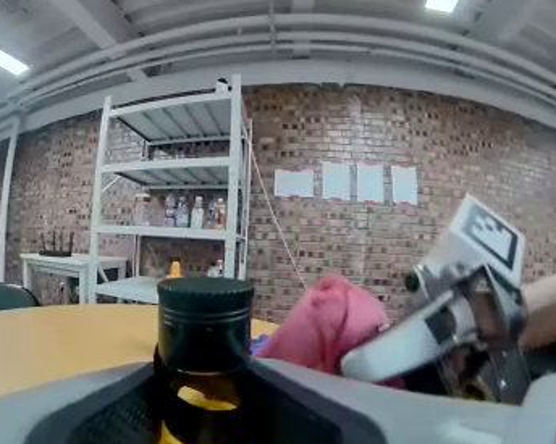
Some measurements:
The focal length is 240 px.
Compare the depth of the point at [367, 309] and the point at [65, 168]. Which is farther? Format: JSON
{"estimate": "point at [65, 168]"}
Depth estimate for the point at [21, 75], please. (Unit: metres) Format: JSON
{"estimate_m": 1.67}
Say the depth of the point at [15, 343]. (Unit: metres) Format: JSON
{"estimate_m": 0.25}
What depth would a depth sensor at the camera report for the point at [380, 171]? (Unit: metres) Format: JSON
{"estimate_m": 2.01}
